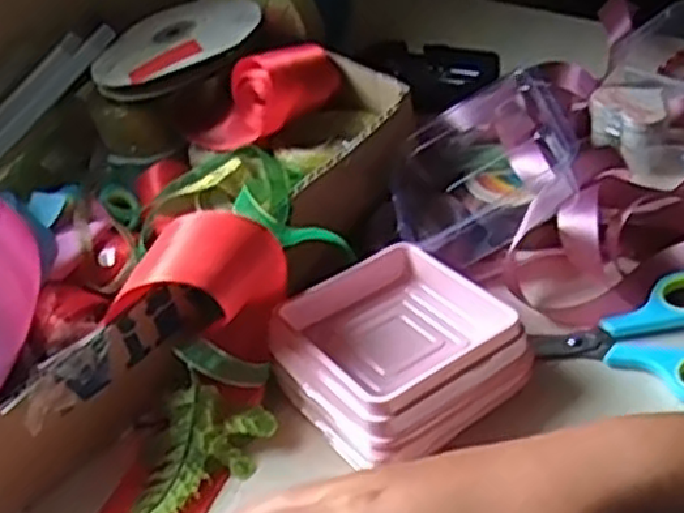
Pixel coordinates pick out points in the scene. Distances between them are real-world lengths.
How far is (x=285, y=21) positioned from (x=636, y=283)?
301 millimetres

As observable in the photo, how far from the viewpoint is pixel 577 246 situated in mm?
438

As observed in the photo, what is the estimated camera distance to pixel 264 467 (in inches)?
15.84

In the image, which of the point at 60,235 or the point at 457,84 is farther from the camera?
the point at 457,84

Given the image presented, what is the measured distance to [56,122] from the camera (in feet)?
1.927

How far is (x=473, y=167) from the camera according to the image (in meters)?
0.518

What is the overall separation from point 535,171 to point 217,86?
22.1cm

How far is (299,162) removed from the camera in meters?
0.494

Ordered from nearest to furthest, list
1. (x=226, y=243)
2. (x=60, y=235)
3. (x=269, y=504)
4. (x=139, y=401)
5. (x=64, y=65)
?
(x=269, y=504) < (x=226, y=243) < (x=139, y=401) < (x=60, y=235) < (x=64, y=65)

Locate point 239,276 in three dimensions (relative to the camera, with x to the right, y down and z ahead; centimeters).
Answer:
(-4.5, 0.9, 38.2)

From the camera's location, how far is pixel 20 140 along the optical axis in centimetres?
57.1

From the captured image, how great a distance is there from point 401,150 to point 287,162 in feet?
0.212

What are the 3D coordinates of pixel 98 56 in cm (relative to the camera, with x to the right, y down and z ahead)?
(-16.4, -13.4, 58.8)

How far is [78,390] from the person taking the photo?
0.396m

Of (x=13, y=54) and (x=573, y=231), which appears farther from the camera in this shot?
(x=13, y=54)

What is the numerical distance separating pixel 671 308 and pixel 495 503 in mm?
201

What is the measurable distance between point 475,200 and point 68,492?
262mm

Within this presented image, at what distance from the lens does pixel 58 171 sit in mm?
566

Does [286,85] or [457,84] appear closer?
[286,85]

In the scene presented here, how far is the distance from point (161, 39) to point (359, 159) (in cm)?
17.7

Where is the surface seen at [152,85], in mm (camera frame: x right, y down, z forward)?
(-117, -106, 540)

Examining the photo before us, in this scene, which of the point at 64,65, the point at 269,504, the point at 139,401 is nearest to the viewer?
the point at 269,504

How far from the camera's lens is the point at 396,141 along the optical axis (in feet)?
1.601
